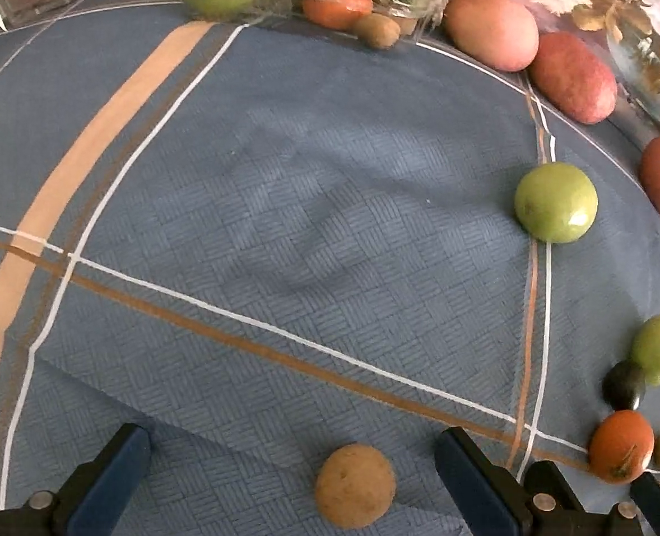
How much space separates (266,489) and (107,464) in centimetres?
5.3

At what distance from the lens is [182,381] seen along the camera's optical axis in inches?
4.04

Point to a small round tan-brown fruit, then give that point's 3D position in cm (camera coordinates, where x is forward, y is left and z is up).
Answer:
[355,485], at (8.4, -0.9, -6.1)

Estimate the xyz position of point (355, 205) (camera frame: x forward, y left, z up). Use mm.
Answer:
(137, -10, 25)

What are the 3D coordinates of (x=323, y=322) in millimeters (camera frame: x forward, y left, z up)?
(118, 2, -19)

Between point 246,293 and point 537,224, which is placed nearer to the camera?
point 246,293

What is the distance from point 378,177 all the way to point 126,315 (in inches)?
4.49

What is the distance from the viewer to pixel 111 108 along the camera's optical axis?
0.472ft

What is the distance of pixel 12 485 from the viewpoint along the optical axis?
0.235ft

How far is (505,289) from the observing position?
13.6 centimetres

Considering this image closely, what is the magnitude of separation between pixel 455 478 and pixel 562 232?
116 mm

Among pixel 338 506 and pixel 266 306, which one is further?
pixel 266 306

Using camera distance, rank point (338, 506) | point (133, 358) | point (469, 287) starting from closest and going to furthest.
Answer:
point (338, 506)
point (133, 358)
point (469, 287)

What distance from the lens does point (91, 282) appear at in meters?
0.109

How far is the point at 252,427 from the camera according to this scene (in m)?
0.101

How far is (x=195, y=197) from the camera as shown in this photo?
129 mm

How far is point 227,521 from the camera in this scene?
8.7 centimetres

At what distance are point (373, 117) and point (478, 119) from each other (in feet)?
0.222
